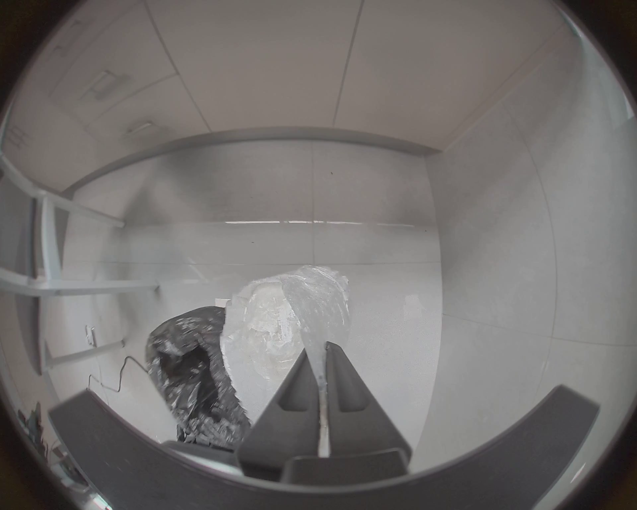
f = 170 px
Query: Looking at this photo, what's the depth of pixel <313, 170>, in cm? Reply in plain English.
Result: The range from the camera to pixel <313, 170> is 54.7 cm.
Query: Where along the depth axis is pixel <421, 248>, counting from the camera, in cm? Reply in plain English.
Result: In this image, the depth of pixel <421, 248> is roughly 55.8 cm.
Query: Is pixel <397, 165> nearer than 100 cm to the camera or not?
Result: Yep.
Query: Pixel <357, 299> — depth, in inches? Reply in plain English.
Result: Pixel <357, 299> sits 20.4 in from the camera.
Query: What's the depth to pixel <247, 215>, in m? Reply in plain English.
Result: The range from the camera to pixel <247, 215> is 0.511 m.
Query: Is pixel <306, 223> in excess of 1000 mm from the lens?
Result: Nope.
